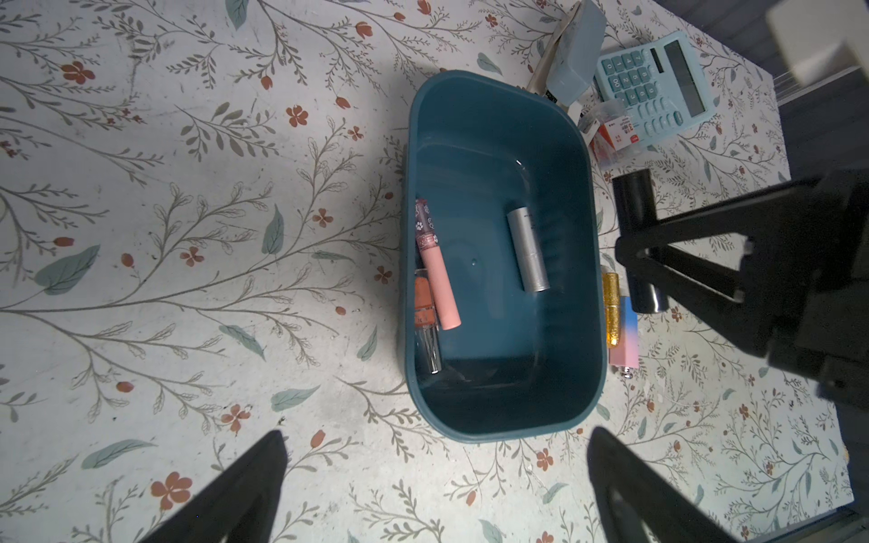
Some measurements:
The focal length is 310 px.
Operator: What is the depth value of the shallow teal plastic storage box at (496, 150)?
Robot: 299 millimeters.
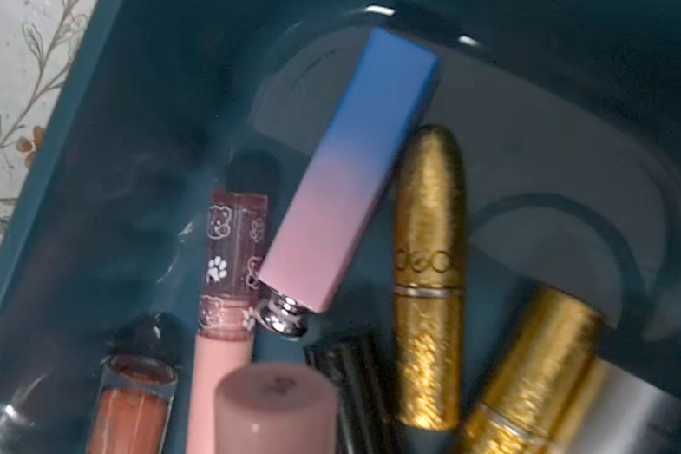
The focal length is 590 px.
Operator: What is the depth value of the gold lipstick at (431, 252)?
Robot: 151 millimeters.
